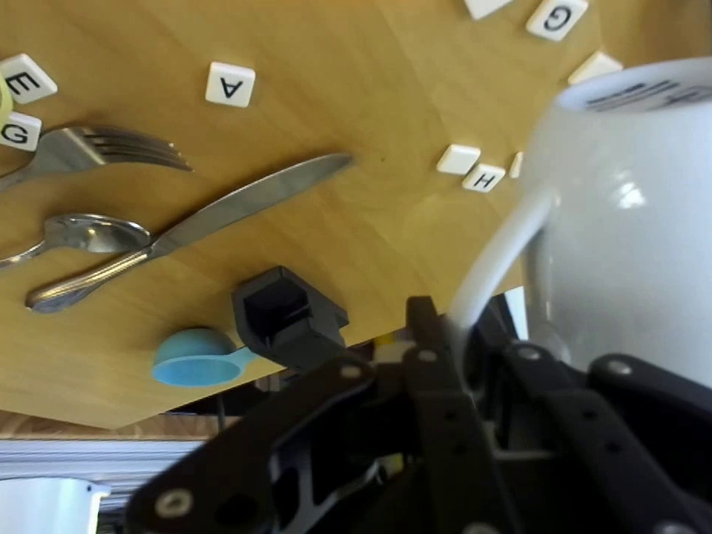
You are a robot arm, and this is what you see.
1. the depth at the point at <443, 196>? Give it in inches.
13.1 in
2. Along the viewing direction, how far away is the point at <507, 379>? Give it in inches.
5.2 in
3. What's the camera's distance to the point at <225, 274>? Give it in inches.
14.8 in
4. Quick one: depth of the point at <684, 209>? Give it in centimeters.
13.8 cm
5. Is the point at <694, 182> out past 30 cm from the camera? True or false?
false
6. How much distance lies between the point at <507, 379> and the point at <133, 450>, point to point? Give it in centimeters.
61.2 cm
